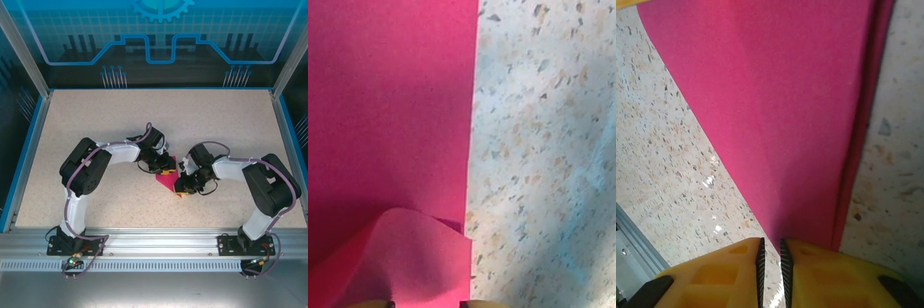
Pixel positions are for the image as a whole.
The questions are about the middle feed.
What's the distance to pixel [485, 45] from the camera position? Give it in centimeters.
8.2 cm.
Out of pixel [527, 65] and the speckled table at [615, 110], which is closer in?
Pixel [527, 65].
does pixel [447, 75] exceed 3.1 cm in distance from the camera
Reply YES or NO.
YES.
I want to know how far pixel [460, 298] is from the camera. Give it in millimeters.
108 mm.
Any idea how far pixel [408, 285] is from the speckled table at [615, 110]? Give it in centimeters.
8.4 cm.
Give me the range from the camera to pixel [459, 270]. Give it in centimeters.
10.2 cm.
